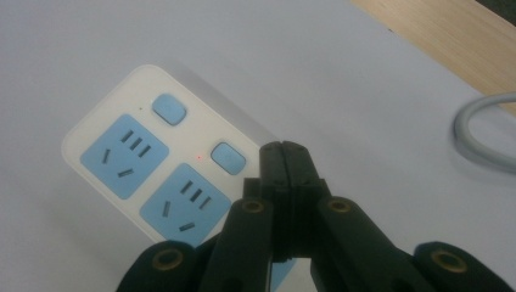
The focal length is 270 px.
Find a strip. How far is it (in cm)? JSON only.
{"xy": [85, 136], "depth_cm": 13.8}
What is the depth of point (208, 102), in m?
0.177
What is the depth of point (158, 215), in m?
0.131
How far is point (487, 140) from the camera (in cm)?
18.4
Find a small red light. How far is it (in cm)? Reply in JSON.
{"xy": [198, 158], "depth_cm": 13.9}
